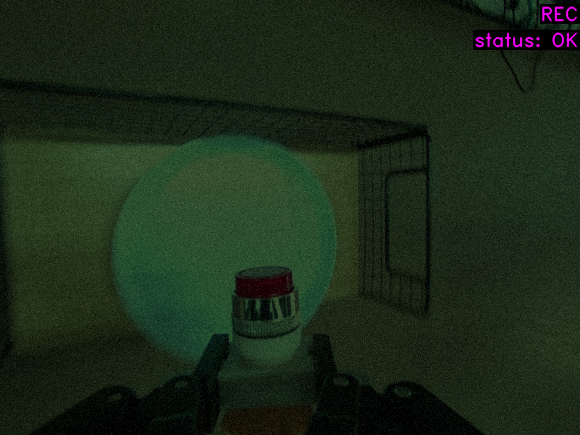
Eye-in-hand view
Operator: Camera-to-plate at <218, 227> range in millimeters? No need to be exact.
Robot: about 304 mm
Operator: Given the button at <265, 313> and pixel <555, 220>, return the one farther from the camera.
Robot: pixel <555, 220>
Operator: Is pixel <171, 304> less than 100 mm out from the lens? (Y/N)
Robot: N
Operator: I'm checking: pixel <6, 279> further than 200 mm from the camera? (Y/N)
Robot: Y
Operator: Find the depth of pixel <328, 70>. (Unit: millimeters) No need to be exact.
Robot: about 503 mm
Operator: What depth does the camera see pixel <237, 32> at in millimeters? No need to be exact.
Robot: about 441 mm
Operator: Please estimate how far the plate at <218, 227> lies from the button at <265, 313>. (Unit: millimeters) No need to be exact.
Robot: about 181 mm
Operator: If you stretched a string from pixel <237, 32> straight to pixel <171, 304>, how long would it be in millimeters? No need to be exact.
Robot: about 345 mm
